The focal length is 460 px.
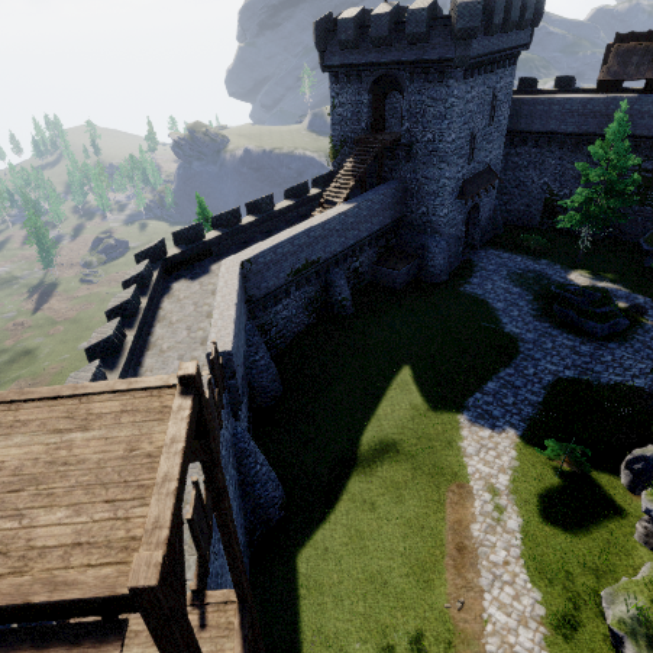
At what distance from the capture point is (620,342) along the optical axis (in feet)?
89.7

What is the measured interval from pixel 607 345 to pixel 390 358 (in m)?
11.5

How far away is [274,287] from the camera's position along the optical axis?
1040 inches

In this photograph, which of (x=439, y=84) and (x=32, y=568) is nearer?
(x=32, y=568)

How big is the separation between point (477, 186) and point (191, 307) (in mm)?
24438

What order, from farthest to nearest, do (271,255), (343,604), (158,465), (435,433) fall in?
1. (271,255)
2. (435,433)
3. (343,604)
4. (158,465)

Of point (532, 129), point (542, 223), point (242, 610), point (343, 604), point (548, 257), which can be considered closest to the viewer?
point (242, 610)

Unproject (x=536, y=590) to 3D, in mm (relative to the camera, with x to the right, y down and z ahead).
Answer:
(6818, 8705, 15906)

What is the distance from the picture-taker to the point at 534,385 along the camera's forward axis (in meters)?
24.7

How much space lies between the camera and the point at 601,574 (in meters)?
16.4

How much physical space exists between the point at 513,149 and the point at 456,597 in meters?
38.4

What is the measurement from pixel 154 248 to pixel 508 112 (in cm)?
2945

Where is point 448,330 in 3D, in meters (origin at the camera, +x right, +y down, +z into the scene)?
(7.30, 0.30, 29.49)

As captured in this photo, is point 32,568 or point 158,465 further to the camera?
point 158,465

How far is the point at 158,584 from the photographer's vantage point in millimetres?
3765

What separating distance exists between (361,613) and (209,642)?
9566 mm

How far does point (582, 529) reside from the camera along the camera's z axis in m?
17.8

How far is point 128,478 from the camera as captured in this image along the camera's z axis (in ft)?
16.4

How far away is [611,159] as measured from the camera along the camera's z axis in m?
32.9

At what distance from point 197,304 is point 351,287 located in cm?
1452

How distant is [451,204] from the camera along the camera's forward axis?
1359 inches

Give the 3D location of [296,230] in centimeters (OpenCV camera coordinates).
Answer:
(-189, -552, 2699)

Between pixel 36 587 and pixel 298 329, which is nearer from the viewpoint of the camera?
pixel 36 587
